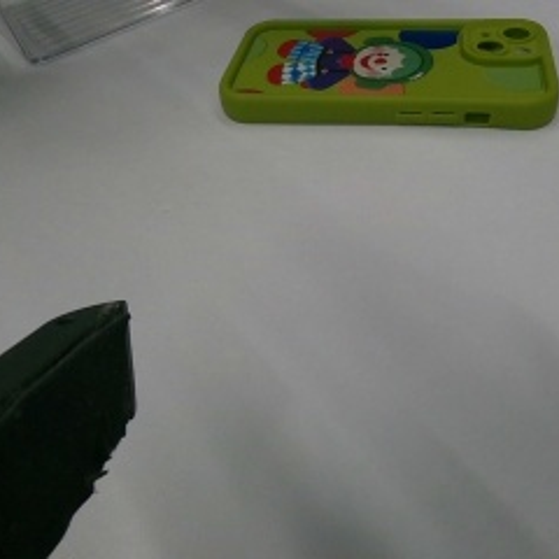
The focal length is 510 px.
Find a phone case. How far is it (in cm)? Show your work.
Position in the image: (453, 73)
Endpoints: (227, 73), (555, 73)
Apparent size = 555 - 227 = 328 px
Actual size ≈ 14.9 cm
Distance from the camera = focal length · actual size / apparent size = 510 · 14.9 / 328 = 23.2 cm
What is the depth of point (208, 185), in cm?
21.3
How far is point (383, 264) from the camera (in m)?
0.177
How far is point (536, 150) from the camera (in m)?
0.208
